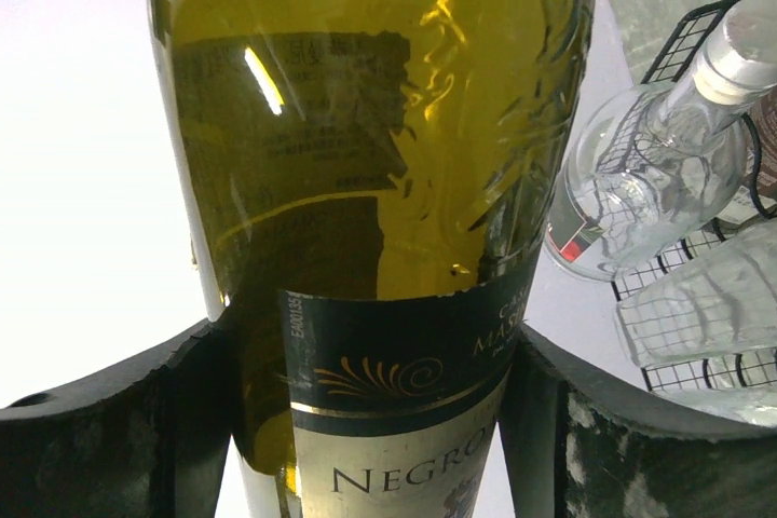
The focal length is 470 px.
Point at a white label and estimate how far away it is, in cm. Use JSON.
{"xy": [407, 475], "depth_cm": 9.8}
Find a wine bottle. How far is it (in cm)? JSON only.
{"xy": [368, 116], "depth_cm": 6.7}
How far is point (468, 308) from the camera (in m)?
0.083
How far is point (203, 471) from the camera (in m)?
0.103
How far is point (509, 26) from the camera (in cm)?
6.6
